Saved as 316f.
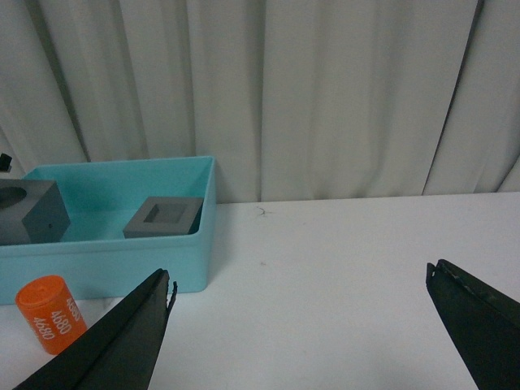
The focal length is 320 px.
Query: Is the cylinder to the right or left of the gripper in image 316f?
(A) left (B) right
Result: (A)
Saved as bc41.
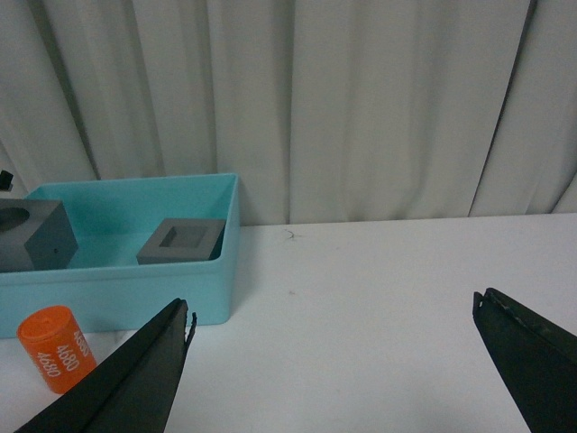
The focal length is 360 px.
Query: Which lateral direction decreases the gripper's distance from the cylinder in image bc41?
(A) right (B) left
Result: (B)
